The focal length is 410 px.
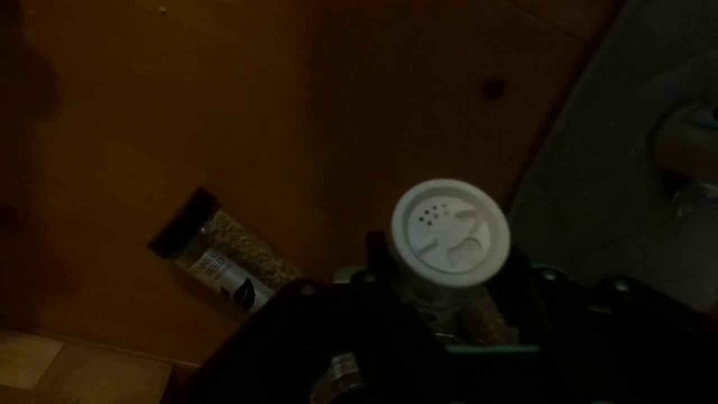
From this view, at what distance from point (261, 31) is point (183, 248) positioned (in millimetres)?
124

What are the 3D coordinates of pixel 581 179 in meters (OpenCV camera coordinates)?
(0.146, -0.017, 0.274)

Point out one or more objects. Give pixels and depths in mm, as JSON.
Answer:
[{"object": "fennel seed jar", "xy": [230, 264], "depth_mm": 229}]

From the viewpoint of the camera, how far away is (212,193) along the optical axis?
0.831ft

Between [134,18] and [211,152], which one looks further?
[211,152]

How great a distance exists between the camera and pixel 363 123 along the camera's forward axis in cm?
24.7

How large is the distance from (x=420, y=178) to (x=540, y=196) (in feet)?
0.272

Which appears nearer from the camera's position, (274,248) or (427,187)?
(427,187)

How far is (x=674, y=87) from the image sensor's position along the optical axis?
0.254 m

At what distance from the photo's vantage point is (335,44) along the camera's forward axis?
0.226 metres

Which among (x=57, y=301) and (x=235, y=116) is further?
(x=57, y=301)

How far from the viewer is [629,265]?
30.5cm

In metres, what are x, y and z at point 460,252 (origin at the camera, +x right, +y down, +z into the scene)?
(0.034, 0.016, 0.140)

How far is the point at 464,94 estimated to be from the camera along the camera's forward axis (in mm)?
247

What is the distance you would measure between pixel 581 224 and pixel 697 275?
11.6cm

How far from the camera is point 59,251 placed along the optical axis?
0.258 m

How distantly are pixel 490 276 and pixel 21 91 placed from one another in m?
0.250

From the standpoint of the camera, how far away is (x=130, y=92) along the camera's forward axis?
22.3 centimetres
